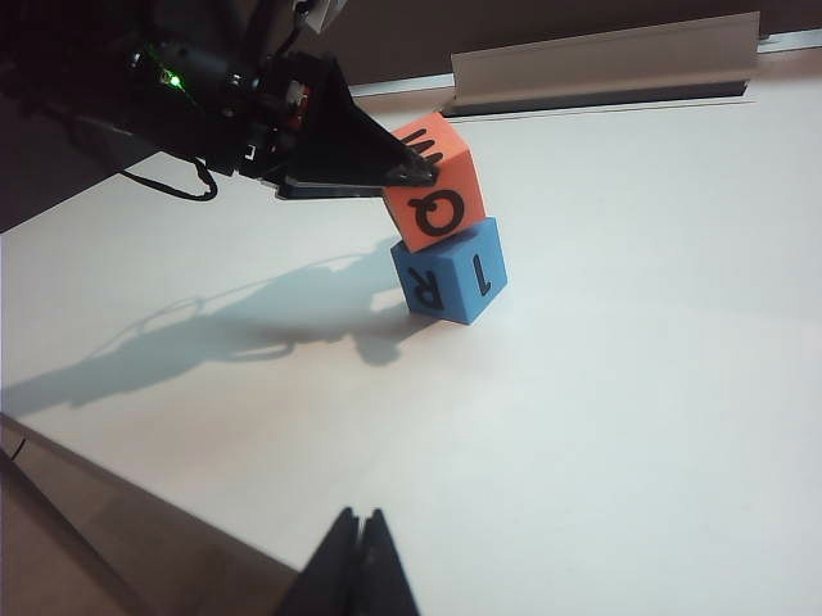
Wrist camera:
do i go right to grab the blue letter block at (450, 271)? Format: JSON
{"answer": true}
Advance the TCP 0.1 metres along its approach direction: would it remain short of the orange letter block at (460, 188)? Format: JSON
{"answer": true}
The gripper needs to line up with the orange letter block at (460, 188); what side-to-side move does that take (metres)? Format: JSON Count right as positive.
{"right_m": 0.028}
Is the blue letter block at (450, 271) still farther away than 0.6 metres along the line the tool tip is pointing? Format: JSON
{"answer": false}
